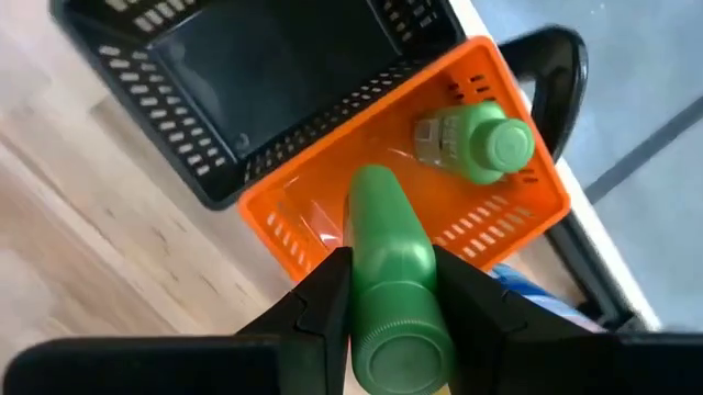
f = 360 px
Let me know whether the small green bottle located at (383, 247) is farther from the camera than 20 cm.
Answer:
no
Compute the depth difference, the point at (181, 29) minus the point at (409, 373). Measure in cm. Digits only.
Answer:
12.6
Tell me: the point at (572, 38) or the point at (510, 124), which is nearer the camera?
Answer:
point at (510, 124)
The point at (379, 15) is how far from the camera (cm)? Digits only.
Answer:
21.6
I'm trying to figure out how much farther back the point at (75, 57) is than the point at (147, 125). Any idea (cm)? Digits only.
Answer:
3.7
What's the distance between the point at (379, 15) and the small green bottle located at (383, 247) (cm)? Digits only.
Answer:
17.9
